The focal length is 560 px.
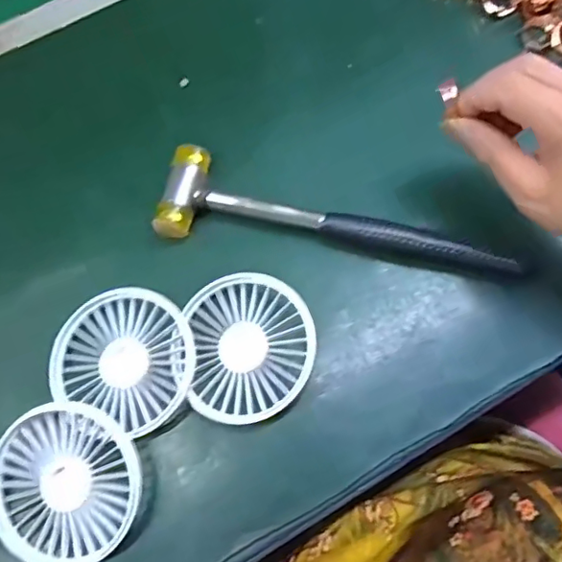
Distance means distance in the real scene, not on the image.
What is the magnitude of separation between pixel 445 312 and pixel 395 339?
37 mm

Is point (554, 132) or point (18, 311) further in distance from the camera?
point (18, 311)

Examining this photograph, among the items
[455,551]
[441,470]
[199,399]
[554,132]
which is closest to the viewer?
[455,551]

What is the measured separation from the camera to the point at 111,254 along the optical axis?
39.3 cm

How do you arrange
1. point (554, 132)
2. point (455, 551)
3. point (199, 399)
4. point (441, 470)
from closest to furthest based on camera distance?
point (455, 551) → point (554, 132) → point (199, 399) → point (441, 470)

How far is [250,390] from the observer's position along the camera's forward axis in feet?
1.11

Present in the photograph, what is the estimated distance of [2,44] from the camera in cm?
43.2

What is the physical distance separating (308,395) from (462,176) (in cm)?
18.0

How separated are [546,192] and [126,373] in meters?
0.26

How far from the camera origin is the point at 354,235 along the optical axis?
36.7cm

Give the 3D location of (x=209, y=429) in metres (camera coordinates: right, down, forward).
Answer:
(-0.044, 0.091, 0.344)

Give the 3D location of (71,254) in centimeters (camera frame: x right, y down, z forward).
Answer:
(-14.5, -1.8, 38.9)

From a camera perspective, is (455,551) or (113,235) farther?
(113,235)

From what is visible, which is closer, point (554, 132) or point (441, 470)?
point (554, 132)

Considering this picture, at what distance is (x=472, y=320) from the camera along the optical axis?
14.24 inches

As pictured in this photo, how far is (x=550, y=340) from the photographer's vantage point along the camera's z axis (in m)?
0.36

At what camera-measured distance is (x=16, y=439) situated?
1.076 feet

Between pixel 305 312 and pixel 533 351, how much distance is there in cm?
15.2

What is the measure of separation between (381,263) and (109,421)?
0.20m

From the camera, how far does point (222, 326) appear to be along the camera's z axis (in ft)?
1.16

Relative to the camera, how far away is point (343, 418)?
0.35 meters

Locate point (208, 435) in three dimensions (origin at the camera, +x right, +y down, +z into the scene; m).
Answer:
(-0.044, 0.094, 0.343)

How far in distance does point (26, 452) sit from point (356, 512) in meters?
0.20
